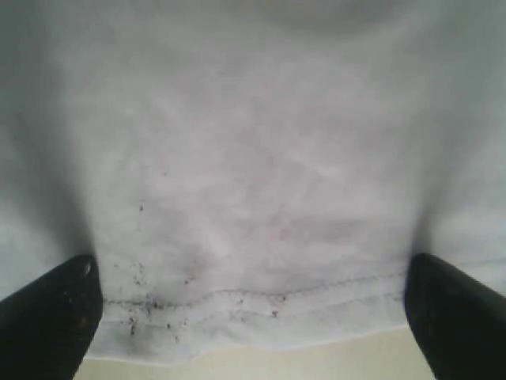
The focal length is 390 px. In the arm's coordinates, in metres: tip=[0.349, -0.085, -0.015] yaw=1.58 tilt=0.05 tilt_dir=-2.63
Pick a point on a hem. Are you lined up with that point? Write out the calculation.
Hem: at (253, 313)
Going straight down, the gripper lands at: (256, 276)
Error right in the picture ~ 0.000 m
Error up in the picture ~ -0.013 m
Picture right, in the arm's axes = (cos(yaw), sin(yaw)) = (cos(1.58), sin(1.58)) = (-0.009, 1.000)
Picture up, in the arm's axes = (-sin(yaw), cos(yaw)) = (-1.000, -0.009)
Move = error right * picture right + error up * picture up = 0.000 * (-0.009, 1.000) + (-0.013) * (-1.000, -0.009) = (0.013, 0.000) m
New position = tip + move = (0.349, -0.085) + (0.013, 0.000) = (0.362, -0.085) m
Length of the move = sqrt(0.013**2 + 0.000**2) = 0.013 m
Lined up (within 0.02 m)? 0.013 < 0.02, so yes
